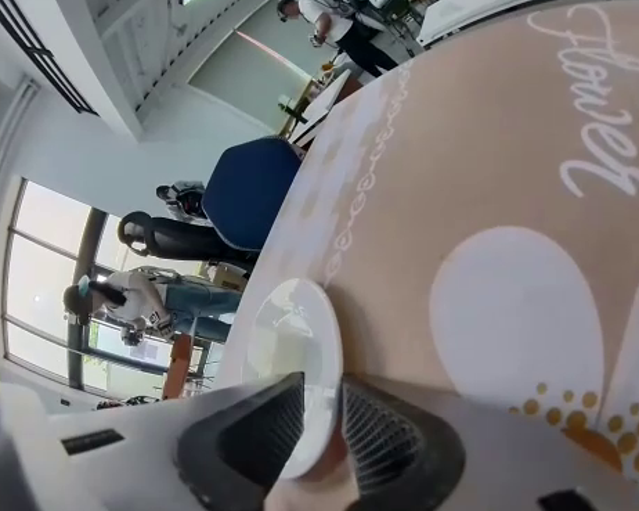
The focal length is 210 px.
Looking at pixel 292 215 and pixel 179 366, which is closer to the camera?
pixel 292 215

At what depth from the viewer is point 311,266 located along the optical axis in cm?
17.4

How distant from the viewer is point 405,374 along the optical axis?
0.255ft

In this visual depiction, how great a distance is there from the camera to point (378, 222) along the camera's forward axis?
12.9 cm

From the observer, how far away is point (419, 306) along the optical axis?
0.09 meters

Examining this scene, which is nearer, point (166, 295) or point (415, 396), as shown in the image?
point (415, 396)

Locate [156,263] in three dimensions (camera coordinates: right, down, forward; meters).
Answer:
(-2.705, 0.101, 2.977)

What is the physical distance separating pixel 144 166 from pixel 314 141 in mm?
3610

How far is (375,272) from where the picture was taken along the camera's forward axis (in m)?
0.12

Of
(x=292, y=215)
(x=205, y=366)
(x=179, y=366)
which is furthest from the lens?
(x=205, y=366)

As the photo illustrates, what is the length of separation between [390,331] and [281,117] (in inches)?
164.59

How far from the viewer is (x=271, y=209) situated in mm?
796

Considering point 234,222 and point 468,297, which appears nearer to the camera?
point 468,297

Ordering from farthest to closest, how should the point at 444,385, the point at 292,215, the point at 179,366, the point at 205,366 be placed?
the point at 205,366
the point at 179,366
the point at 292,215
the point at 444,385

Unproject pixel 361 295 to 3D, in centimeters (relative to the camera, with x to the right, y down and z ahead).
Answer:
(2.4, 2.3, 11.7)

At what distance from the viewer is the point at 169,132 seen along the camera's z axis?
2575 mm

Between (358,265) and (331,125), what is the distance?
0.767 ft

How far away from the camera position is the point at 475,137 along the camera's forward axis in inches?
3.47

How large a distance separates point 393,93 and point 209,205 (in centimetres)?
76.3

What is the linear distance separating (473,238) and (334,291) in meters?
0.09

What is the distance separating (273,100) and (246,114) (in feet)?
1.91

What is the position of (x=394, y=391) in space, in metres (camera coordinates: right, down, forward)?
(0.034, 0.060, 0.079)

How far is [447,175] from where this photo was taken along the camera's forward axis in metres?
0.10
